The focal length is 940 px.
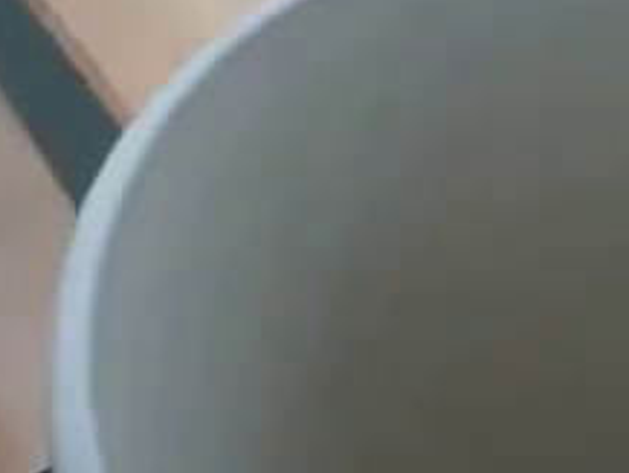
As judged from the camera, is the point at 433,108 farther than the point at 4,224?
No

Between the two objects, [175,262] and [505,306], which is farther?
[505,306]

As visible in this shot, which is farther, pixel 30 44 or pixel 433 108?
pixel 30 44

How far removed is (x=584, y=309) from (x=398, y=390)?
1.00 inches

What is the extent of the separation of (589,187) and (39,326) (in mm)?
202

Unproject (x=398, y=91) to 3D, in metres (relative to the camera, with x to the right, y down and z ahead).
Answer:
(0.009, -0.015, 0.097)

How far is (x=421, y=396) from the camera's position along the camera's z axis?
121 millimetres

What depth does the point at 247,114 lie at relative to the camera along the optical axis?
8.9 cm

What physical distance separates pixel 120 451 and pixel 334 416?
0.150 ft

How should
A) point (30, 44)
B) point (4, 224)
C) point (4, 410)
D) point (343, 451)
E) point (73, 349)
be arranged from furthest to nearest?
point (30, 44), point (4, 224), point (4, 410), point (343, 451), point (73, 349)

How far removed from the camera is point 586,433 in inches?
5.06

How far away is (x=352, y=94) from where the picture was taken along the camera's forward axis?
0.313 ft

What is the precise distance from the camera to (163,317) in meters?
0.082

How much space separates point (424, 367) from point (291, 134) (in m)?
0.040

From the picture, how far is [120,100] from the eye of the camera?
0.341m

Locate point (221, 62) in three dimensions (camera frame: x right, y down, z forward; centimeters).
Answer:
(-0.8, -1.6, 8.6)

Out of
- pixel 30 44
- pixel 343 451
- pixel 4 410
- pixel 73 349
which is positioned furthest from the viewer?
pixel 30 44

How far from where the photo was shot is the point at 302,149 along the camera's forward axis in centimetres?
9.4

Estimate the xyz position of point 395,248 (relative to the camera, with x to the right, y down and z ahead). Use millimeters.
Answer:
(10, 1, 106)

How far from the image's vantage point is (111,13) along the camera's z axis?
1.248 ft

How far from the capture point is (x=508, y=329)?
118 millimetres

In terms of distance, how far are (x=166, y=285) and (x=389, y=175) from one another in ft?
0.098
